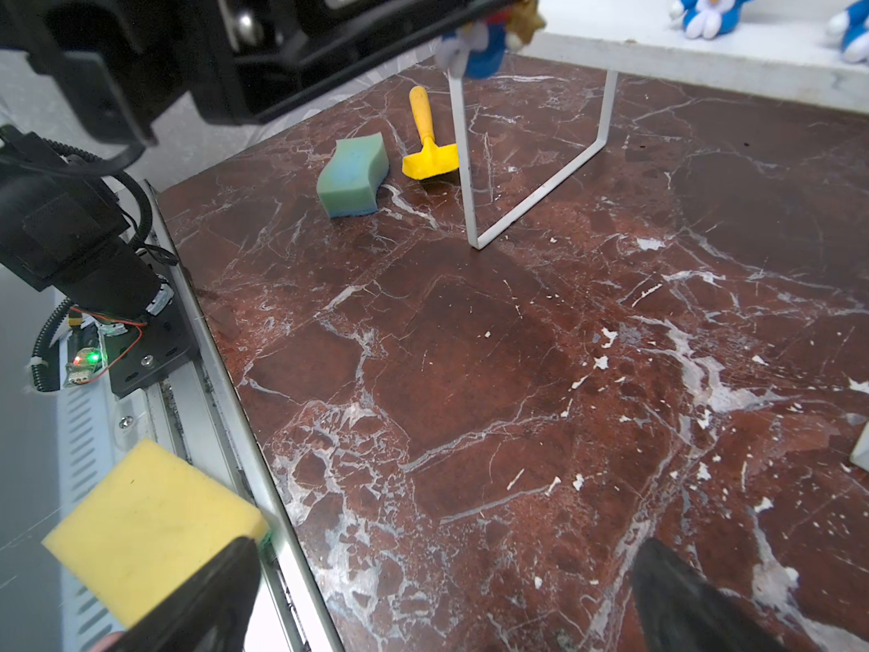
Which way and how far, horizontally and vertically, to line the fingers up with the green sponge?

Left 8.8 centimetres, up 5.4 centimetres

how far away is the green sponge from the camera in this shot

Approximately 41.1 centimetres

